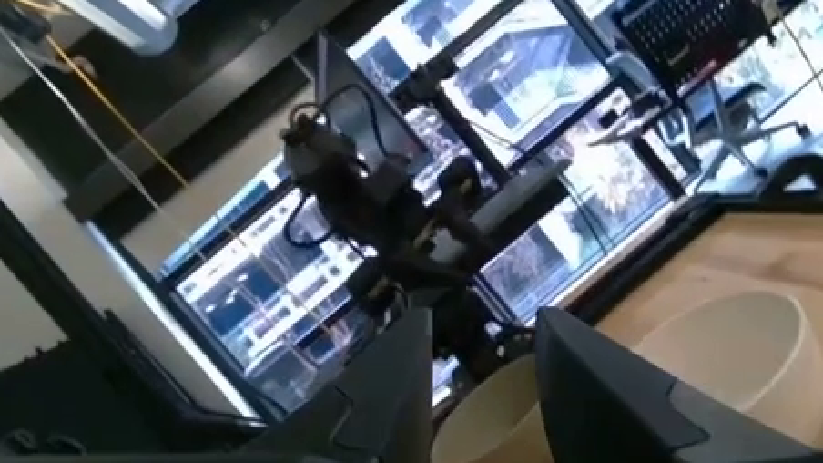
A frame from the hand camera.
Question: teleop check: sideways distance from claw to the bowl at pixel (736, 347)? (in mm) Positive means right.
Answer: 212

Question: tell me up or down in the wrist image to point at the bowl at pixel (736, 347)
Answer: down

Question: How far must you still advance to be level with the bowl at pixel (736, 347)? (in mm)
Answer: 280

